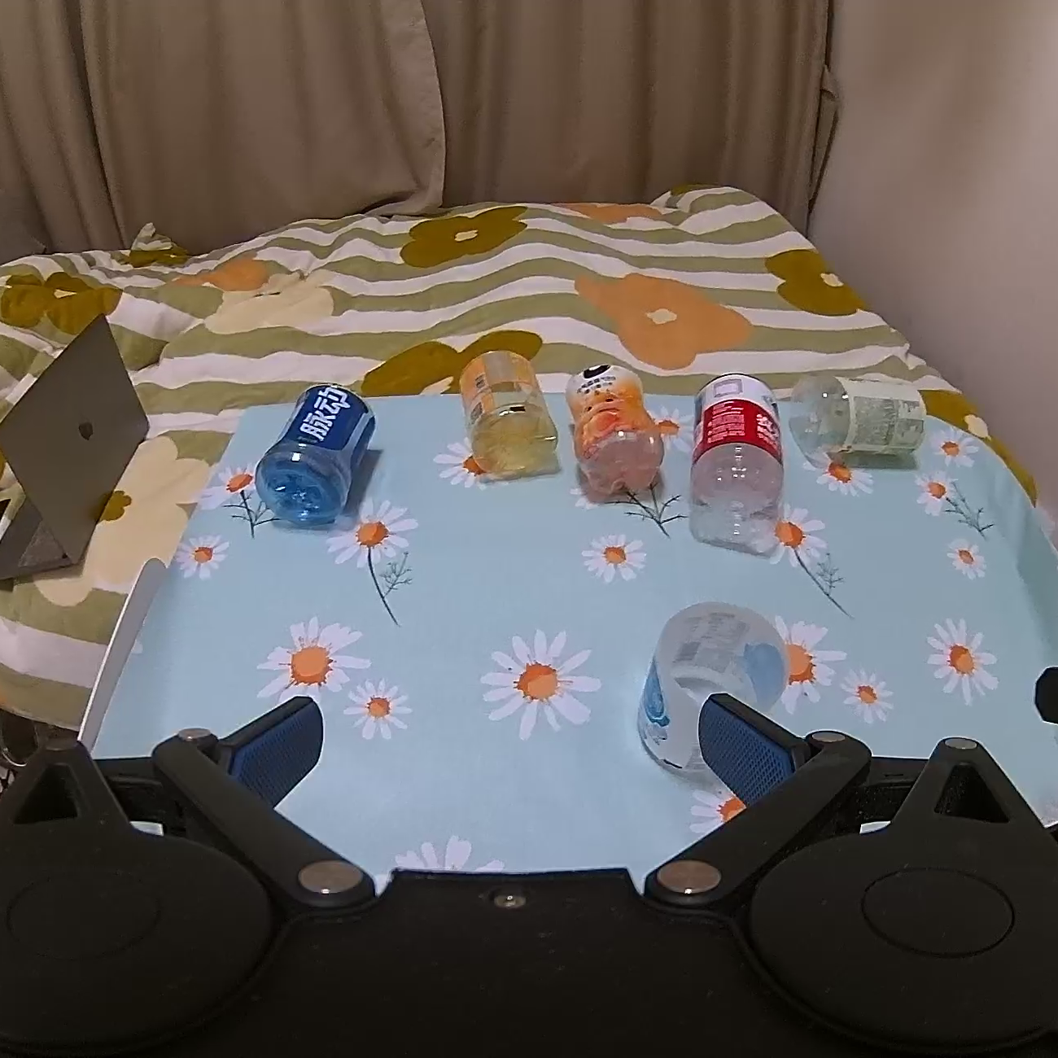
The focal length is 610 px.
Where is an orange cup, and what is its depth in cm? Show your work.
Pixel: (613, 432)
Edges: (573, 441), (654, 421)
Apparent size = √((654 - 573)² + (441 - 421)²) = 83 px
Physical size ≈ 5.6 cm
Depth = focal length × physical size / apparent size = 610 × 5.6 / 83 = 41.2 cm
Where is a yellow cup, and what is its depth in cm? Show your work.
Pixel: (507, 416)
Edges: (465, 421), (548, 408)
Apparent size = √((548 - 465)² + (421 - 408)²) = 84 px
Physical size ≈ 5.7 cm
Depth = focal length × physical size / apparent size = 610 × 5.7 / 84 = 41.4 cm
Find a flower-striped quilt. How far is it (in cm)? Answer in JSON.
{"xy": [523, 269], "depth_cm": 94.6}
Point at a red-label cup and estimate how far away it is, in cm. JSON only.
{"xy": [735, 465], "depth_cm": 36.4}
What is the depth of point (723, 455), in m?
0.37
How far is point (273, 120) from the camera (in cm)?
106.9
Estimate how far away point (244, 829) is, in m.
0.07
